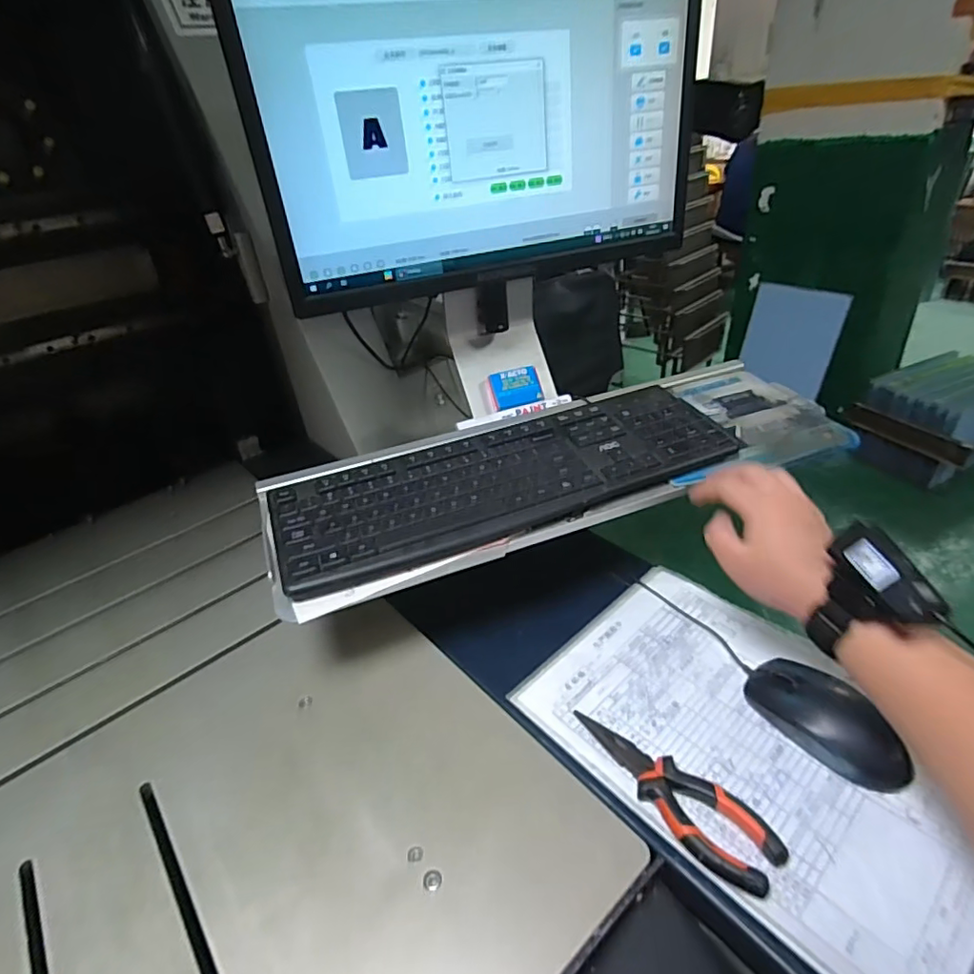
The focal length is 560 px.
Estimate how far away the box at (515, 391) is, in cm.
65.7
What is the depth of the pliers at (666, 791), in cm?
39.2
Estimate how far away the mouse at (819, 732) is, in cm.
41.6
